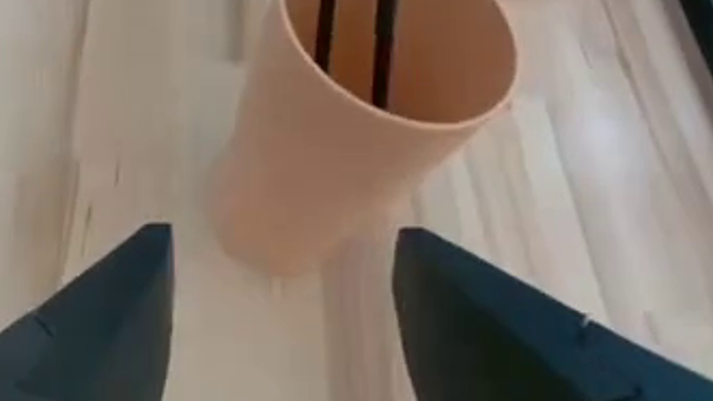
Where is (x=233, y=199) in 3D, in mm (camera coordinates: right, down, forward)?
(-50, 0, 277)

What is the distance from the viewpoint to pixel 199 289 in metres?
0.282

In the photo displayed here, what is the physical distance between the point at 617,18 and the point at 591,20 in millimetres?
22

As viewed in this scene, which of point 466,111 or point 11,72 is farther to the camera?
point 11,72

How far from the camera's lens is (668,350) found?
365 mm

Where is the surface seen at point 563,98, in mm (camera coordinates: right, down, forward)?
(114, -58, 422)

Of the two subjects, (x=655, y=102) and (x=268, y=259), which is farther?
(x=655, y=102)

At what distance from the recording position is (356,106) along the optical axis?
0.189 m

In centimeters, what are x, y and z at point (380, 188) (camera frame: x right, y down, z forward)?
(0.6, -0.4, 22.6)

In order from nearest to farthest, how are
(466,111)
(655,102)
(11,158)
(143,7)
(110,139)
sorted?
(466,111) < (11,158) < (110,139) < (143,7) < (655,102)

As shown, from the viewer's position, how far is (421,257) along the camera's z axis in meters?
0.098

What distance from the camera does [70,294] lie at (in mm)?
76

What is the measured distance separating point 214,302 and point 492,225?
14.7 cm

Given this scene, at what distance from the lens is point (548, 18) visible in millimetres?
451

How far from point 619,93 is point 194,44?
254mm

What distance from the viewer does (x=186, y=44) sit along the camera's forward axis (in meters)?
0.336

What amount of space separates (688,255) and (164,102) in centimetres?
28.2

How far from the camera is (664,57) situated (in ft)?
1.560

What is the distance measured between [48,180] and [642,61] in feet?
1.195

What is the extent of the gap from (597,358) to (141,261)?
5.3 centimetres

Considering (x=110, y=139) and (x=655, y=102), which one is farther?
(x=655, y=102)

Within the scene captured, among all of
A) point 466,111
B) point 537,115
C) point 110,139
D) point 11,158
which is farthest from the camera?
point 537,115

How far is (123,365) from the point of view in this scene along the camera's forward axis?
0.072m
